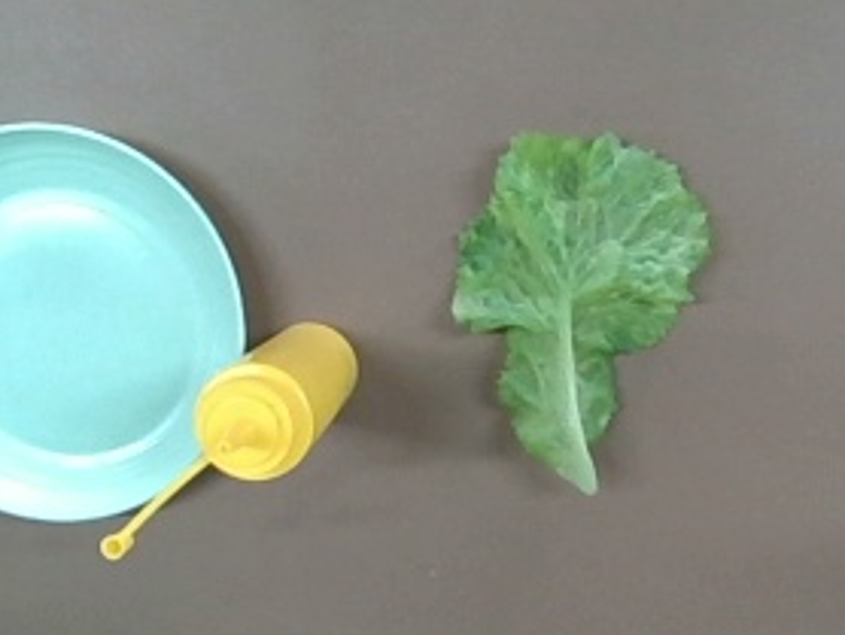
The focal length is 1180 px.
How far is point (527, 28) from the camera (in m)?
0.57
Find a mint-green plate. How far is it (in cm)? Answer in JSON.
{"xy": [47, 290], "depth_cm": 59.8}
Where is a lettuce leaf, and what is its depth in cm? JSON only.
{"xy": [588, 244], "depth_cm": 57.2}
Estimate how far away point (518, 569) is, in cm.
62.2
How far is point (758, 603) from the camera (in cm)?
61.9
